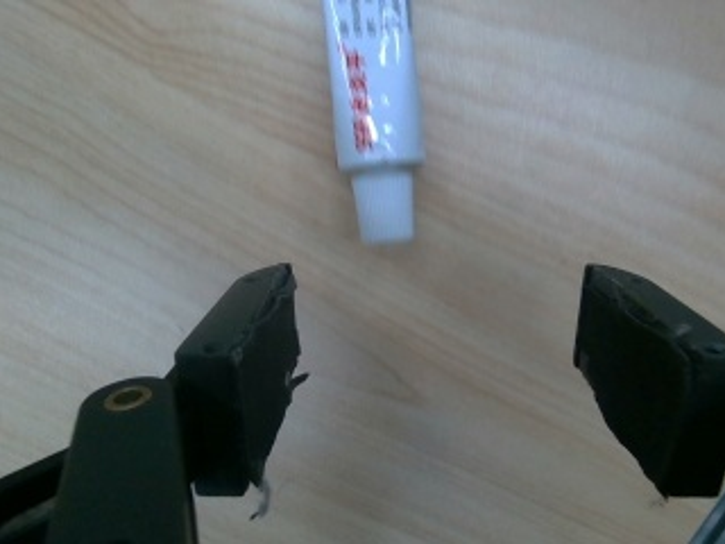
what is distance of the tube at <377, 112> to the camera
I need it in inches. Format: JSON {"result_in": 4.3}
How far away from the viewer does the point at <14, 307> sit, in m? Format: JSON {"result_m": 0.143}
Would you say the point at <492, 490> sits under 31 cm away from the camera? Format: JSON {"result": true}
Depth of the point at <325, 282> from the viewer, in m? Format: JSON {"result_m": 0.137}
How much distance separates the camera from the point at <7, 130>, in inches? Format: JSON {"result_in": 5.3}
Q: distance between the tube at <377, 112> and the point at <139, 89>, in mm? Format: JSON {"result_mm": 65}
